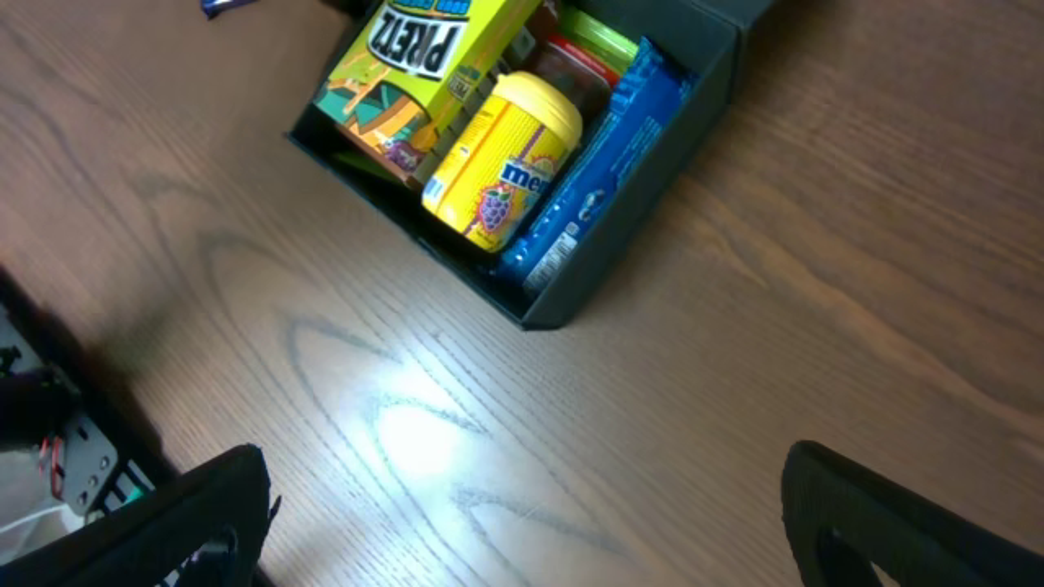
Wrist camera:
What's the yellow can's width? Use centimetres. 5.3 cm
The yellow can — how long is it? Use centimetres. 9.2 cm
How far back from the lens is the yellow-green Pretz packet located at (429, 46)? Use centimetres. 29.4 cm
